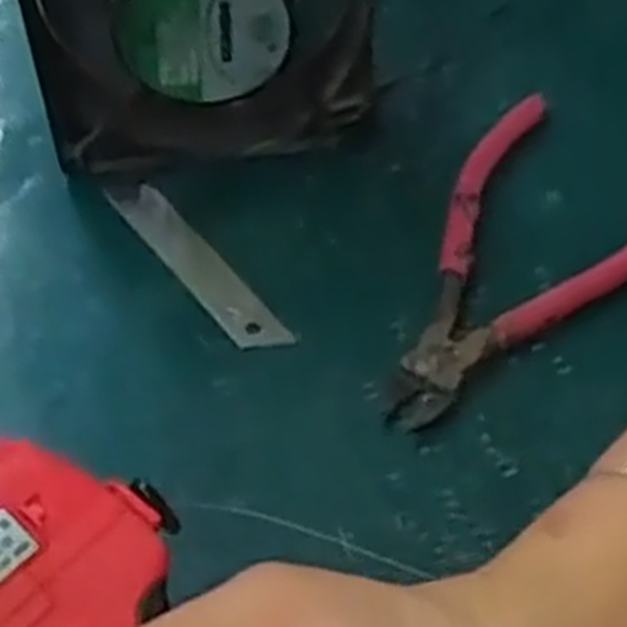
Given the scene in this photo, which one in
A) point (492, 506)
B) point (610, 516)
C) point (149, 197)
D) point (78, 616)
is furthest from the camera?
point (149, 197)

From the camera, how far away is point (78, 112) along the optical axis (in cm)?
46.3

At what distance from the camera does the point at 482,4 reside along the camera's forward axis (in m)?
0.714

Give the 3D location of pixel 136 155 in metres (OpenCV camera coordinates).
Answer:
(-0.068, -0.061, 0.471)

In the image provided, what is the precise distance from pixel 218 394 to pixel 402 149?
5.46 inches

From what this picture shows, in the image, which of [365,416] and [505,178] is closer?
[365,416]

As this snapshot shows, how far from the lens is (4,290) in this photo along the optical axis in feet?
1.405

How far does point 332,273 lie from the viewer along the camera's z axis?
17.81 inches

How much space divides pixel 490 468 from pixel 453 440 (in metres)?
0.015

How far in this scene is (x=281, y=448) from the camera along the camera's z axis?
0.394 m

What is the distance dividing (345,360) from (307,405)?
0.076 feet

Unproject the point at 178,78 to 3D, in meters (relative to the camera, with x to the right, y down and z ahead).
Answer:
(-0.049, -0.085, 0.443)

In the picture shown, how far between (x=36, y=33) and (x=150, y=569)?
238 mm

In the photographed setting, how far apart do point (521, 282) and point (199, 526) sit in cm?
14.7

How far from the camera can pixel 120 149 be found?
470 mm

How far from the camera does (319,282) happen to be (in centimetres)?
44.6

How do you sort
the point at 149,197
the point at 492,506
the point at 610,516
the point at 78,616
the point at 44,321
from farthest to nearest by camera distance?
the point at 149,197 > the point at 44,321 > the point at 492,506 > the point at 610,516 > the point at 78,616

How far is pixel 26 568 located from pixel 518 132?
0.922 feet

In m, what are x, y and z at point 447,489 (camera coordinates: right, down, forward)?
(0.043, 0.056, 0.379)

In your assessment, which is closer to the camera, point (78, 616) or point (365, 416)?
point (78, 616)

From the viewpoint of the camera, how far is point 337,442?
0.390m

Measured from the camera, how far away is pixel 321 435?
393 mm

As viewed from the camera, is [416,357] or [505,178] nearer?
[416,357]
